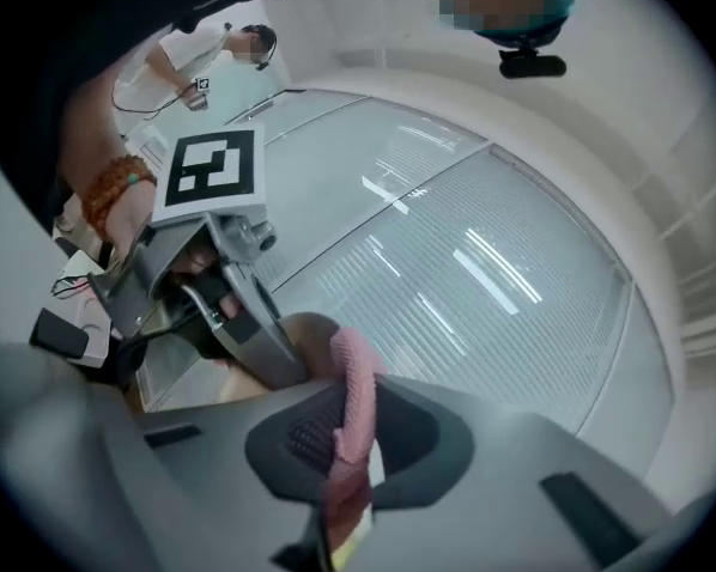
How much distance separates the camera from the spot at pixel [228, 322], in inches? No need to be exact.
The camera is 4 inches from the spot at pixel [228, 322].
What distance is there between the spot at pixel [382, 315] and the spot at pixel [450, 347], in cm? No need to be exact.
Roughly 22 centimeters in a straight line.
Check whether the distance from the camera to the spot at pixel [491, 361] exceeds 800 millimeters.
no
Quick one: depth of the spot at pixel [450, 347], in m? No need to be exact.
The spot at pixel [450, 347] sits about 0.46 meters away.
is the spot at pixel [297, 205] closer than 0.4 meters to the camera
no
